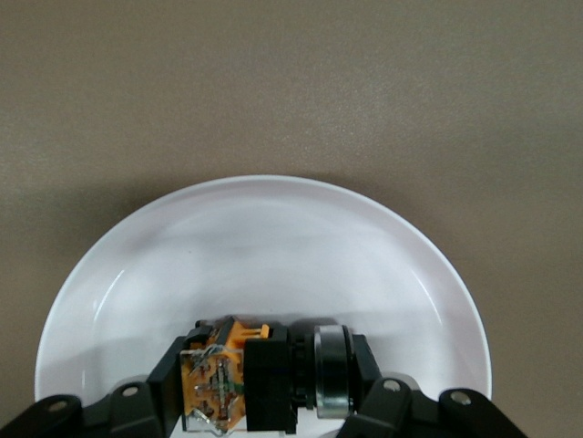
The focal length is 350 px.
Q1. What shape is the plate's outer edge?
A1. Round

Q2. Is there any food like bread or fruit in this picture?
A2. No, there isn't.

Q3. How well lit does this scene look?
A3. The lighting is rather dim, with soft shadows around the plate.

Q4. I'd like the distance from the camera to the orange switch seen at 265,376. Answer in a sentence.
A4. The z-distance from the camera to the orange switch seen at 265,376 is 12.8 centimetres.

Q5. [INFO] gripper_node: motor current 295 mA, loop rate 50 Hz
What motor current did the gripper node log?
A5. 295 mA

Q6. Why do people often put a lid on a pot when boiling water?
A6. A lid traps heat and steam, so the water boils faster.

